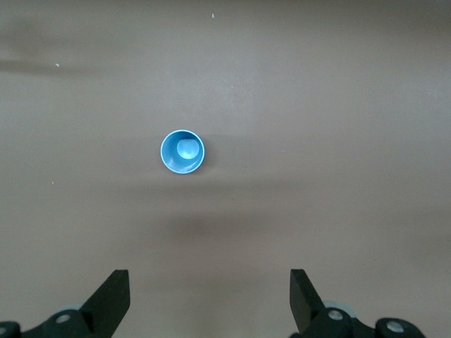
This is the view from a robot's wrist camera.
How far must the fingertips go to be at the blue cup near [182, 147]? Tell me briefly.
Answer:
The blue cup near [182, 147] is 444 mm away.
